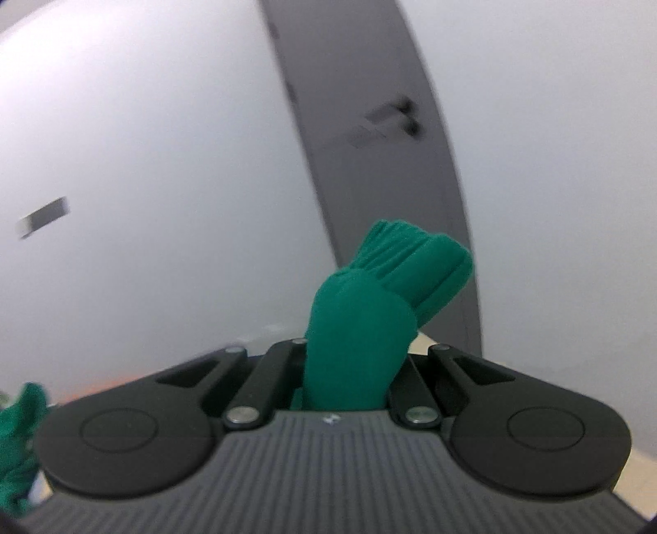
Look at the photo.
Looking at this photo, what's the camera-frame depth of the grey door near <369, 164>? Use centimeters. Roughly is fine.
100
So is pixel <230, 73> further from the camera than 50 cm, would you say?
yes
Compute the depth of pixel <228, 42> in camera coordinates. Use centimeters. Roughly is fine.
114
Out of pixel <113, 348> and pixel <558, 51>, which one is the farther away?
pixel <113, 348>
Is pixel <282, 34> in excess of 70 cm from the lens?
yes
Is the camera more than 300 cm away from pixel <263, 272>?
no
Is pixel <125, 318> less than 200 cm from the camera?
yes
